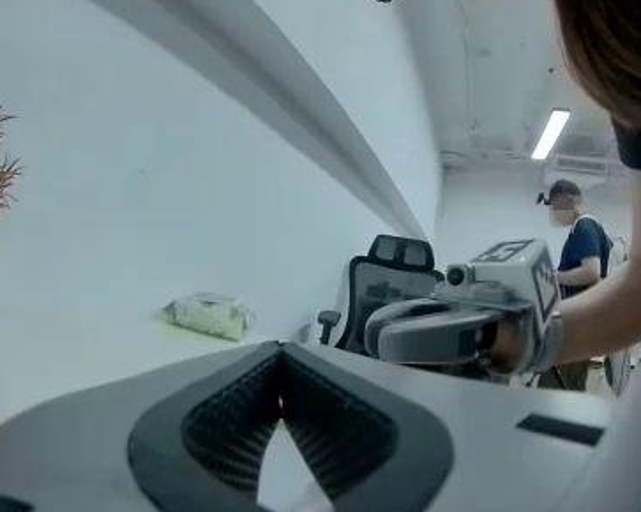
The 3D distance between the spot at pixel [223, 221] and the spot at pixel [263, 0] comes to 59.8 centimeters.
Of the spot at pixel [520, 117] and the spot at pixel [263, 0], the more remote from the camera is the spot at pixel [520, 117].
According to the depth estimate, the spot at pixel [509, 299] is 20.3 centimeters from the camera.
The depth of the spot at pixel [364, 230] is 177.6 centimeters.
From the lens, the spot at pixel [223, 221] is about 70.6 centimeters away.
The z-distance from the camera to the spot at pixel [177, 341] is 41.9 centimeters.
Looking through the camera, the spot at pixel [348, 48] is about 86.7 centimeters away.
